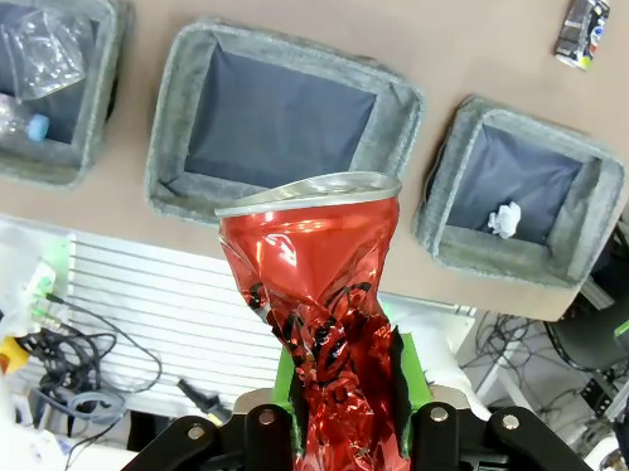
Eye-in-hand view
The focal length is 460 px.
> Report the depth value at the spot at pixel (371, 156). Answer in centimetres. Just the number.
57.4
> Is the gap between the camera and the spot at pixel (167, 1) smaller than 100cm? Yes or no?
yes
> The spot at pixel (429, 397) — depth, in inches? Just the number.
4.5
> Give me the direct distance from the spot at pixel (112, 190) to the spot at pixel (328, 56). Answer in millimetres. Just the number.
324
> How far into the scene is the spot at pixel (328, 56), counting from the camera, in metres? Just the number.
0.456
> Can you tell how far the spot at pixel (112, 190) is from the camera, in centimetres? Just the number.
56.1
